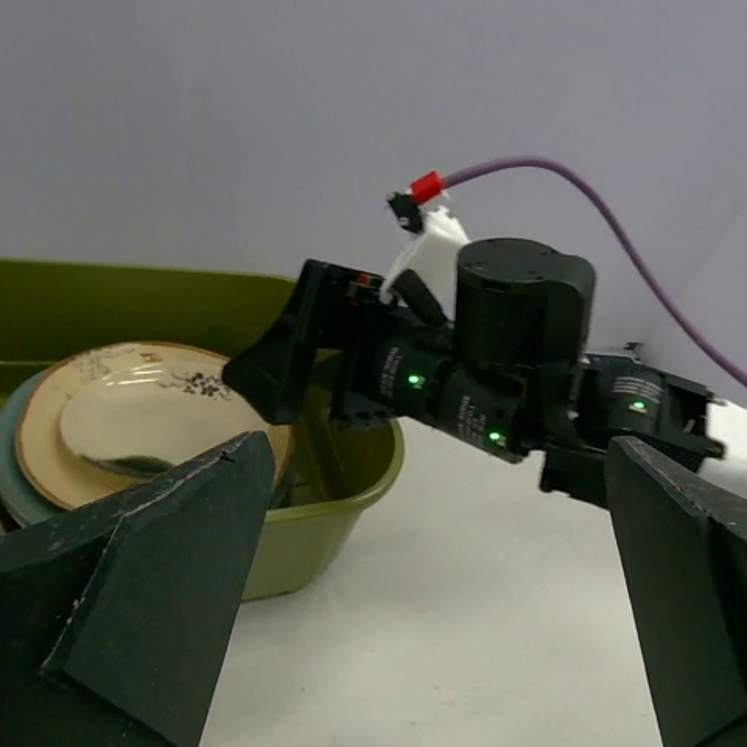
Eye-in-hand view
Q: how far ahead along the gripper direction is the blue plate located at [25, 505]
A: 10.7 centimeters.
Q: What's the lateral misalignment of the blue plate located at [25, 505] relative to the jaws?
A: 28.5 centimeters to the left.
